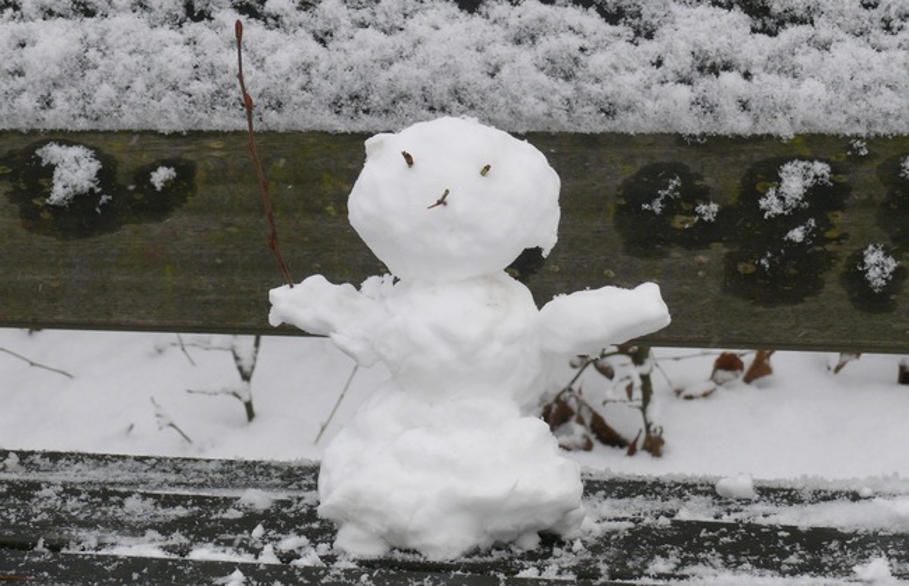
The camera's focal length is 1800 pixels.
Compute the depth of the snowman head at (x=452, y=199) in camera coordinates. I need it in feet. 3.4
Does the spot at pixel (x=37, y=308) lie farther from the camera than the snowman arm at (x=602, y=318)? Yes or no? Yes.
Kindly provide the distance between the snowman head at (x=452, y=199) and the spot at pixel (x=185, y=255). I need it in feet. 1.1
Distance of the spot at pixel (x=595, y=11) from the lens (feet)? 4.0
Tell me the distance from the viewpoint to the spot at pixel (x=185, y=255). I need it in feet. 4.3
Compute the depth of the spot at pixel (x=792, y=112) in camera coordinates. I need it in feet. 4.0
